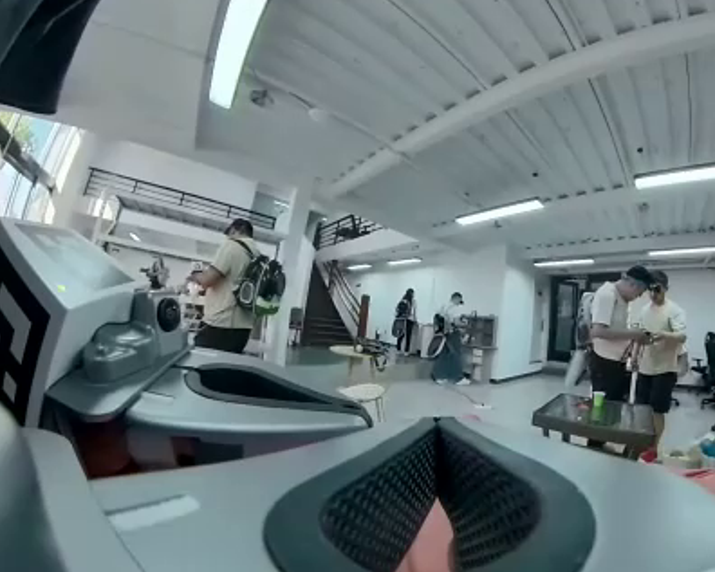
Q: Which object has the greater depth, pixel (493, 193) or pixel (278, 98)?
A: pixel (493, 193)
Q: Which object has the greater depth, pixel (659, 248) or pixel (598, 82)?
A: pixel (659, 248)
Q: Which object has the greater depth, pixel (472, 119) or pixel (482, 69)?
A: pixel (472, 119)
Q: Could you estimate how far pixel (443, 399) is from the camera in cm?
A: 348
Q: Distance from pixel (482, 69) to pixel (493, 193) in cm?
A: 198
